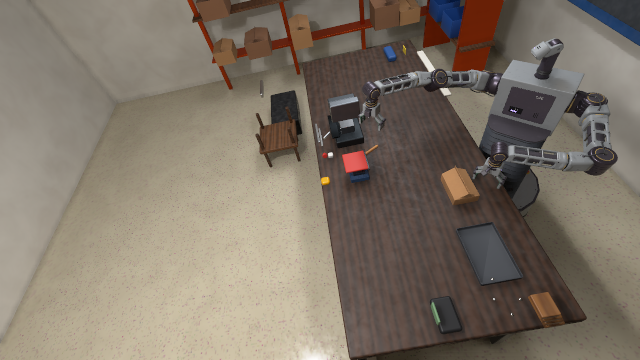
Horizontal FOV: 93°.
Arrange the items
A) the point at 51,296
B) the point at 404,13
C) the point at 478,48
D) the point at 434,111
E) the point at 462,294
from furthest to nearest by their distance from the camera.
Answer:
the point at 404,13, the point at 478,48, the point at 51,296, the point at 434,111, the point at 462,294

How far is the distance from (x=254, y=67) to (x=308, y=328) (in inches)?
136.85

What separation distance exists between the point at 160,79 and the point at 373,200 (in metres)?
3.88

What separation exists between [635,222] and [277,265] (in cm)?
267.9

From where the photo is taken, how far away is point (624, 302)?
1932mm

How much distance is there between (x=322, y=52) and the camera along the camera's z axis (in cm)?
422.5

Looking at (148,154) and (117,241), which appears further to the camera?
(148,154)

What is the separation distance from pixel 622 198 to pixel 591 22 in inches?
55.43

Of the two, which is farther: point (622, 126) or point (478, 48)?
point (478, 48)

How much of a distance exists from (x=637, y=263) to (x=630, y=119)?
1.05 m

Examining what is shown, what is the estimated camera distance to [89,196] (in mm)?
3343

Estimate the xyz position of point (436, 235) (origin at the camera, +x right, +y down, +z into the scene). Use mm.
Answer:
(578, 275, 1515)

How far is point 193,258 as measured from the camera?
8.688 feet

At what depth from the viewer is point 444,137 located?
6.220 feet

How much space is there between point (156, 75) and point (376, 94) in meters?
3.79

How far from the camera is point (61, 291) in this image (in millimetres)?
2665

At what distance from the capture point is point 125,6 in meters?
3.51

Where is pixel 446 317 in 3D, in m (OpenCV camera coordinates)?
(0.520, 0.566, 1.256)

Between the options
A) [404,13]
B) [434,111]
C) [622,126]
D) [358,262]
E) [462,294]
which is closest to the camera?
[462,294]

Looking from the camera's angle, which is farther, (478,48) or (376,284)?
(478,48)

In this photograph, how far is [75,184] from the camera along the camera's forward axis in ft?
11.39

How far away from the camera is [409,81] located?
1595 millimetres

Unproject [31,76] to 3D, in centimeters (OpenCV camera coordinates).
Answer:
(-302.4, -108.5, 320.0)
